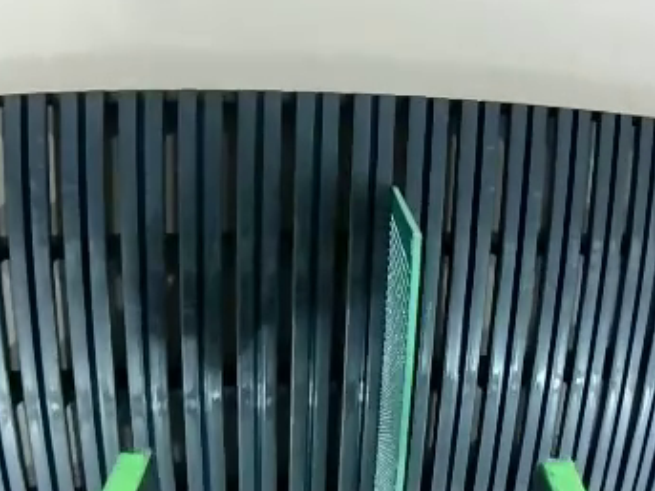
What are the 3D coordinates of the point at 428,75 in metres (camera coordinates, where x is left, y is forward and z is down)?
(-0.032, 0.209, -0.054)

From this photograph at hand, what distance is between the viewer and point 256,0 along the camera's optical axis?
7.65 inches

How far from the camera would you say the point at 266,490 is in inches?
8.01

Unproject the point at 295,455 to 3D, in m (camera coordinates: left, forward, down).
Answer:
(0.010, 0.204, 0.065)

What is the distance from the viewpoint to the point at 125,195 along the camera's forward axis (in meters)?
0.178

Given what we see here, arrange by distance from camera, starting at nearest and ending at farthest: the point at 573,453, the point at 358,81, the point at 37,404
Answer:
1. the point at 37,404
2. the point at 358,81
3. the point at 573,453

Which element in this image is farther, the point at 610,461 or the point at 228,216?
the point at 610,461

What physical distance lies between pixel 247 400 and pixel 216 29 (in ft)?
0.361

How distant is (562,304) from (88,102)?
6.10 inches

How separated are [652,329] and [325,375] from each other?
11.6 centimetres

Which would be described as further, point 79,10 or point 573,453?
point 573,453

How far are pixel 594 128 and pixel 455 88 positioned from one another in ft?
0.152

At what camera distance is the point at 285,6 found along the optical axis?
196 millimetres

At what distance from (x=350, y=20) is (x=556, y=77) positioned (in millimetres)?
73

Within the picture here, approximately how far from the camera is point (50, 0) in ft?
0.598

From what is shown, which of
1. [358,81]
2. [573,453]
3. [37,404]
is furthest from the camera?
[573,453]

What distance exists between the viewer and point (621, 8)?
0.708 ft

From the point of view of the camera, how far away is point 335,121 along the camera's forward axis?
18.5cm

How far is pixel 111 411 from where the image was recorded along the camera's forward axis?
0.622 ft

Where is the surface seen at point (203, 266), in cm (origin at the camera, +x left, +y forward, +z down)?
(3.5, 18.8, 0.6)

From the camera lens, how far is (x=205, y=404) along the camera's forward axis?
19.4 centimetres

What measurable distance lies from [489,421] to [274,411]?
71 millimetres

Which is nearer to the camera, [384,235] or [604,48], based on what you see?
[384,235]
